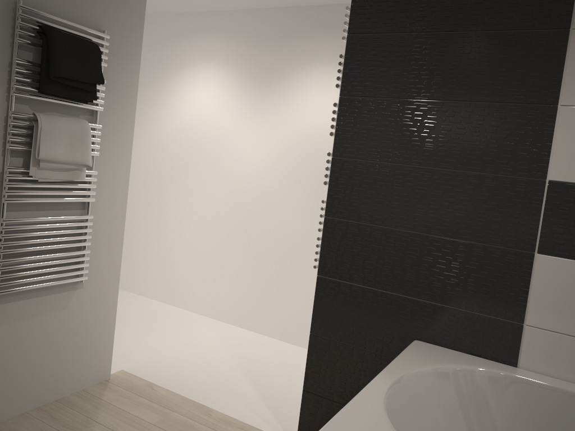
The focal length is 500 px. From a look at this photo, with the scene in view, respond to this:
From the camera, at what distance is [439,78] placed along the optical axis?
81.1 inches

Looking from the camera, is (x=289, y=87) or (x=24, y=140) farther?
(x=289, y=87)

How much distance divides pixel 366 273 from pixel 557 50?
116 cm

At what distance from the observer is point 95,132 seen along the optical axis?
249 centimetres

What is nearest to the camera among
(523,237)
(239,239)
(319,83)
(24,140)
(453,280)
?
(523,237)

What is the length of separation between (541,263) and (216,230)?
2.72 m

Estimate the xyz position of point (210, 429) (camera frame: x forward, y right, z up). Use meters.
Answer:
(2.47, -0.38, -1.14)

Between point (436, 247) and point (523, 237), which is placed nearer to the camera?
point (523, 237)

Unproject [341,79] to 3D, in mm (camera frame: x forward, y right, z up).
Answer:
(2348, 253, 565)

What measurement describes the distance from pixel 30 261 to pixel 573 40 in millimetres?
2472

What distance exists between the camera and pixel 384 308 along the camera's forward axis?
218 centimetres

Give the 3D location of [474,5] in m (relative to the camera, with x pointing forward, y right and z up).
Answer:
(1.99, 0.75, 0.78)

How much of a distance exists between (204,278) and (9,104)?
2365 mm

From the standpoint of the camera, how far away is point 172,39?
4340mm

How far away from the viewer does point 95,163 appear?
2576 mm

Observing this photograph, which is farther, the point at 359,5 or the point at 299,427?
the point at 299,427

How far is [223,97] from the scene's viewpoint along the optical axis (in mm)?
4073

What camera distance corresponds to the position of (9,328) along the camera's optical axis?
2.29m

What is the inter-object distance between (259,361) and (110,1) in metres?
2.38

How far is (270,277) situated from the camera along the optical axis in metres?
3.86

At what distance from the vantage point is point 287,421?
2645mm

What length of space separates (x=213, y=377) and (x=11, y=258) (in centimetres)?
141

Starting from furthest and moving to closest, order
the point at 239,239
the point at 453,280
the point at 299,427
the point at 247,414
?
1. the point at 239,239
2. the point at 247,414
3. the point at 299,427
4. the point at 453,280
